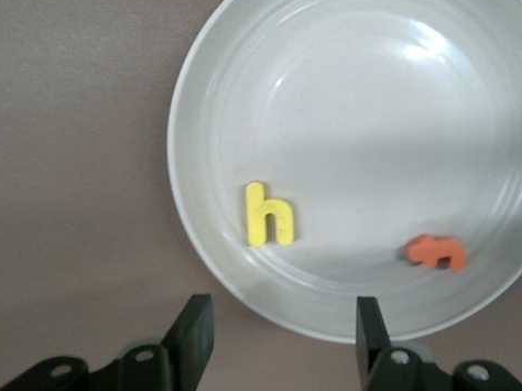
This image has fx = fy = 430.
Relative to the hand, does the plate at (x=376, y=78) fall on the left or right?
Going by the photo, right.
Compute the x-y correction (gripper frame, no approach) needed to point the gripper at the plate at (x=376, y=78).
Move 4.3 cm right and 9.6 cm up.
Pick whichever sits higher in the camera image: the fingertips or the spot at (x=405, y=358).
In the camera image, the fingertips appear higher than the spot at (x=405, y=358).
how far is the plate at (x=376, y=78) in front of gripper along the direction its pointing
6.5 cm.
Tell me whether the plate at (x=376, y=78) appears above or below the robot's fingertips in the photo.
The plate at (x=376, y=78) appears above the robot's fingertips in the photo.
